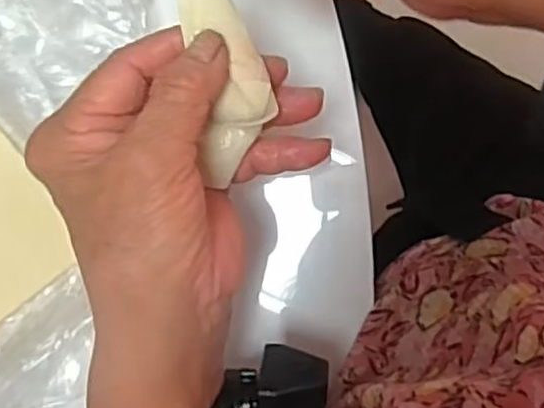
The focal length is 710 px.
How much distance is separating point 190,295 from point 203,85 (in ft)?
0.244

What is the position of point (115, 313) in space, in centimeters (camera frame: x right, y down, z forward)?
(-5.3, 3.8, 25.3)

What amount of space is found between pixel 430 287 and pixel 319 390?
0.254 ft

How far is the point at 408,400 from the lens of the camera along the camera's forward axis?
0.265m

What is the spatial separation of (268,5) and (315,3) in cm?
2.4

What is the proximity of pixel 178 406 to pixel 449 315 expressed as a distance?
0.423ft

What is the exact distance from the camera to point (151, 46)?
0.883ft

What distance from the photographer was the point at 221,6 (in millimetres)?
263

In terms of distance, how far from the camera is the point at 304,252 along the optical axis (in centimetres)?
37.6

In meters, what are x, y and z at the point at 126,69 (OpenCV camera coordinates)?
(-0.053, -0.050, 0.266)

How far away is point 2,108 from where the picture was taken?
0.362 meters

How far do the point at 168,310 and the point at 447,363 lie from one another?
0.124m

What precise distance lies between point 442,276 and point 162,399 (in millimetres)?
145

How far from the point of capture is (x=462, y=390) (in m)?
0.250

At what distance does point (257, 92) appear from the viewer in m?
0.268

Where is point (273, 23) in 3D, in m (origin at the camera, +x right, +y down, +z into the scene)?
(0.002, -0.093, 0.363)

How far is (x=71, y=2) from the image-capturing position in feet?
1.077

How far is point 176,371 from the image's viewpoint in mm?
264
